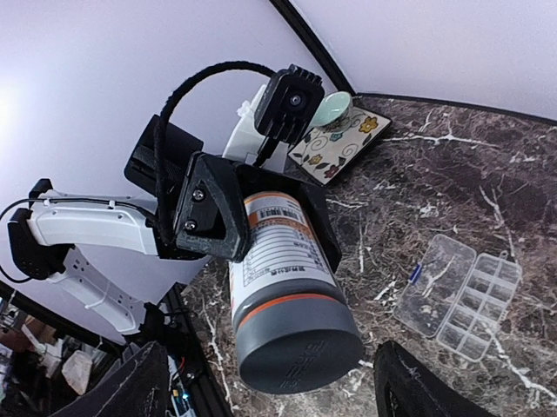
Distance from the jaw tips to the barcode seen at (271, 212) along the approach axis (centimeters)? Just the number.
8.2

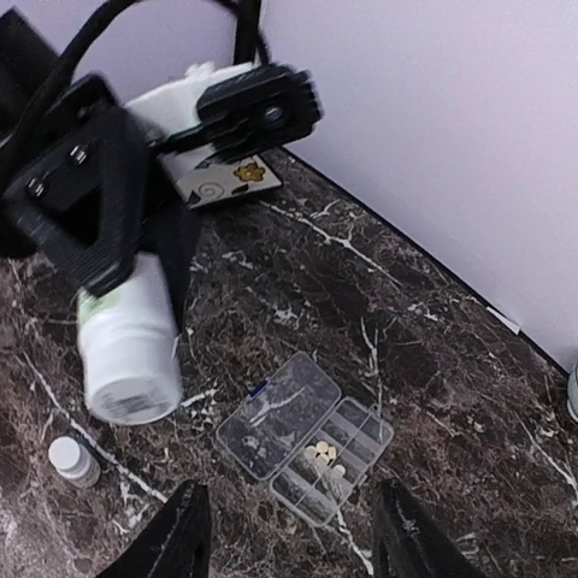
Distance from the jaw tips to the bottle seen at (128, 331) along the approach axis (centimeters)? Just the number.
2.6

